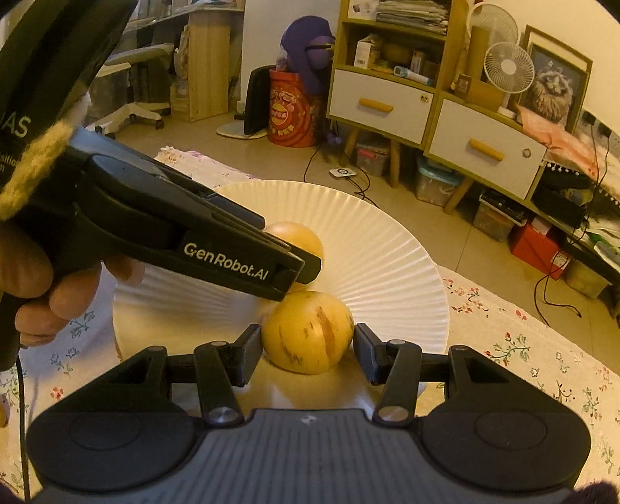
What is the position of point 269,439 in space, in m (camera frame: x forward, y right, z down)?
(0.049, -0.008, 0.034)

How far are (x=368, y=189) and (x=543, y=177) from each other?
0.613 m

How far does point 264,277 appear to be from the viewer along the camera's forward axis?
0.104 meters

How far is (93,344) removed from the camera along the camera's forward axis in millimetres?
156

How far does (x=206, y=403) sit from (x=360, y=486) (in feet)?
0.131

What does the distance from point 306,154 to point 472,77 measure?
730mm

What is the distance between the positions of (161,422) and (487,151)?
3.123 ft

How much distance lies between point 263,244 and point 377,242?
137 mm

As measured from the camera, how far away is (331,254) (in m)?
0.224

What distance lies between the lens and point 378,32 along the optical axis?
770 mm

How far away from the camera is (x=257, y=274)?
10.1cm

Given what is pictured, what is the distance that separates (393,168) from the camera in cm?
97.9

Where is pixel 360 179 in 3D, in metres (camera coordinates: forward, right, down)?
(1.030, 0.197, -0.311)

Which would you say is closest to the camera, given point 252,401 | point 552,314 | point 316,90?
point 252,401

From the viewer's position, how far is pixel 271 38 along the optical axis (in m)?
1.153

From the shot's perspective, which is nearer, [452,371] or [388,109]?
[452,371]

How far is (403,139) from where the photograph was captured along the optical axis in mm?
862

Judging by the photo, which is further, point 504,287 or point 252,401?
point 504,287

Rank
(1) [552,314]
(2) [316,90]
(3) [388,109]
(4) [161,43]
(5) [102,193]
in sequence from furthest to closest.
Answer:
1. (4) [161,43]
2. (2) [316,90]
3. (3) [388,109]
4. (1) [552,314]
5. (5) [102,193]

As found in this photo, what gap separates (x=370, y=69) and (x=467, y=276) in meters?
0.735

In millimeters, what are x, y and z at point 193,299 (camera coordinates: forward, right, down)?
(175, -74, 23)

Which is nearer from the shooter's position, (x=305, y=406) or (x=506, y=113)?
(x=305, y=406)

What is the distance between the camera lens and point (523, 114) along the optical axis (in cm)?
61.2
